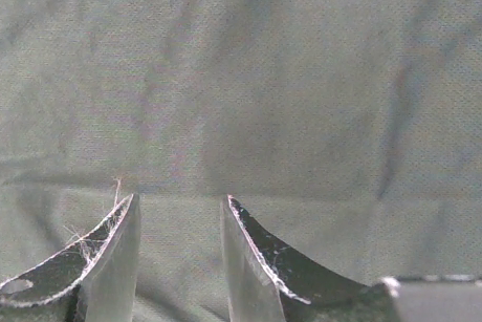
Q: After a 20 cm push forward along its pointing axis, is the end effector still shy of the cloth at pixel (308, 59)? (yes/no)
A: no
Q: How far should you strafe to line up with the cloth at pixel (308, 59)?
A: right 5.8 cm
